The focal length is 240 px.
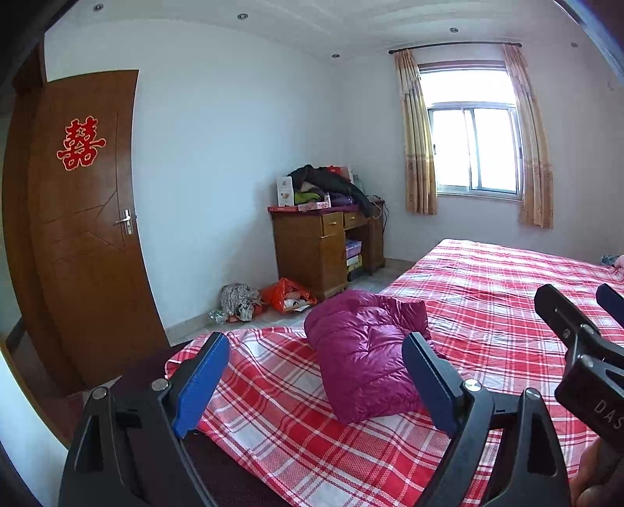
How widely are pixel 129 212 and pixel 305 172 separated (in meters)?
1.44

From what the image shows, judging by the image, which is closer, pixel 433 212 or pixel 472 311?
pixel 472 311

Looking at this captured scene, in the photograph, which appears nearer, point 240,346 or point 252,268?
point 240,346

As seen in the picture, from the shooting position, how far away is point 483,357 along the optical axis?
42.7 cm

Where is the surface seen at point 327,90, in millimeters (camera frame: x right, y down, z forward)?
(154, -2082, 2264)

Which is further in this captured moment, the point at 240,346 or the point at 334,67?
the point at 334,67

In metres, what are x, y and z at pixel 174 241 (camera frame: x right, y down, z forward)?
(-0.981, -0.185, 1.485)

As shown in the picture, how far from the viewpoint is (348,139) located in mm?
2543

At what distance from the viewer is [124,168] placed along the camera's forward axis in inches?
37.90

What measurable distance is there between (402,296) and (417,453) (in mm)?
505

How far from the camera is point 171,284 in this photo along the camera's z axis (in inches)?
59.78

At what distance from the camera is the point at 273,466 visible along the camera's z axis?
262mm

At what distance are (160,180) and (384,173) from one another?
2144 millimetres

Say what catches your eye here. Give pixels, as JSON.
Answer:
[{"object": "brown door", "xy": [85, 218]}]

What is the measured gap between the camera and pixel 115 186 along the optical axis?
948 mm

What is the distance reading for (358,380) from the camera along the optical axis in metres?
0.34

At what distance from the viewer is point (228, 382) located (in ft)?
1.45

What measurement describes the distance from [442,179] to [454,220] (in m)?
0.46
